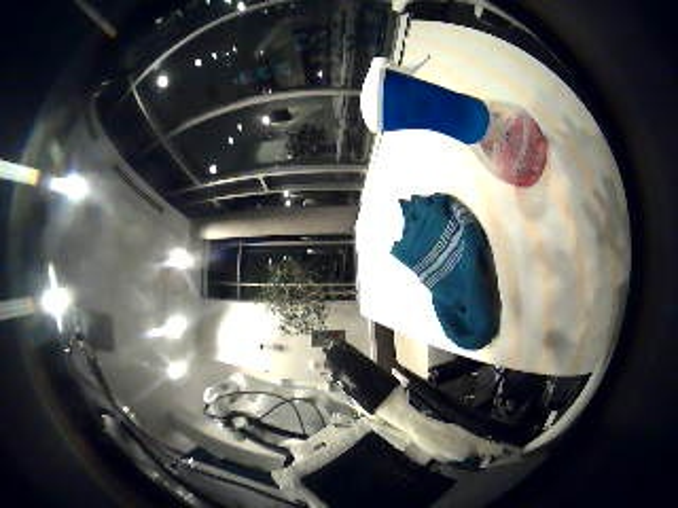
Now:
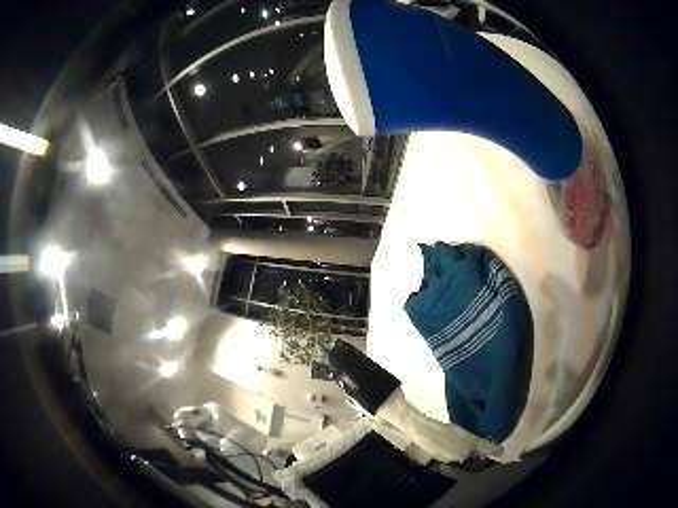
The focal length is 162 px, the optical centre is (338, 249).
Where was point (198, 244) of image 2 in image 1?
[179, 237]
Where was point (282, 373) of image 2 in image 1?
[284, 346]
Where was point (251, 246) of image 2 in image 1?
[232, 229]
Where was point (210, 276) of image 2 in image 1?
[197, 266]
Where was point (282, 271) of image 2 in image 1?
[268, 250]
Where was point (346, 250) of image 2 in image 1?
[327, 220]
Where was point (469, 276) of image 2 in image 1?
[438, 216]
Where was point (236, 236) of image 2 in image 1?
[215, 220]
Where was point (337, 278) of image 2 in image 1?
[322, 248]
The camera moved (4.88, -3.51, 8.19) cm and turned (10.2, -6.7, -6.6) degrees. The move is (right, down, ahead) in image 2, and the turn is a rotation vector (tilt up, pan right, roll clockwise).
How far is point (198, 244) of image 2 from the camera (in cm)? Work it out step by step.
In image 1: (179, 237)
Lens distortion: too large to triangulate
Estimated depth: about 281.4 cm
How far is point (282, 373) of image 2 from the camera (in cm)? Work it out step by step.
In image 1: (284, 346)
Lens distortion: too large to triangulate
Estimated depth: about 236.3 cm
